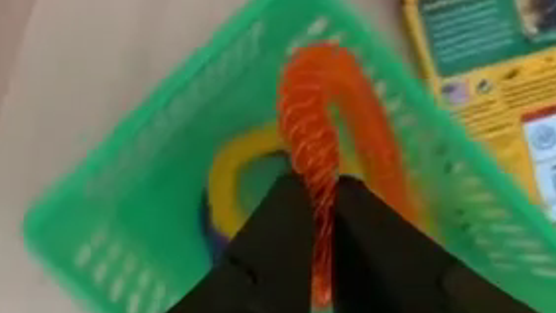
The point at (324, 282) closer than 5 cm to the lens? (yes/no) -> no
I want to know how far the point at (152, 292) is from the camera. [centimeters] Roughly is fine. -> 24 cm
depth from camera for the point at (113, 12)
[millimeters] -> 249 mm
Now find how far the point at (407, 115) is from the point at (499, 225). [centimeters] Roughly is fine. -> 5 cm
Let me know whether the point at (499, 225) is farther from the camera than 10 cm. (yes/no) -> yes
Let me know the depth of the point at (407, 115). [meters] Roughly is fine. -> 0.21 m
